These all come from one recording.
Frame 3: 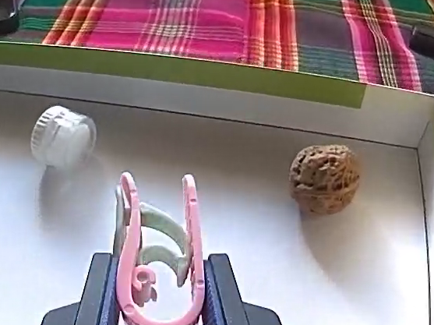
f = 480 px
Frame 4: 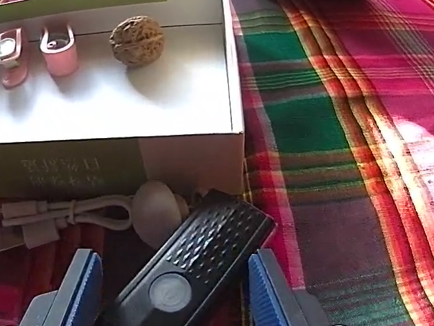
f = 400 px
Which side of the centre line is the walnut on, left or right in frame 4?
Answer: Left
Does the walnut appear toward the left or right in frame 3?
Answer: Right
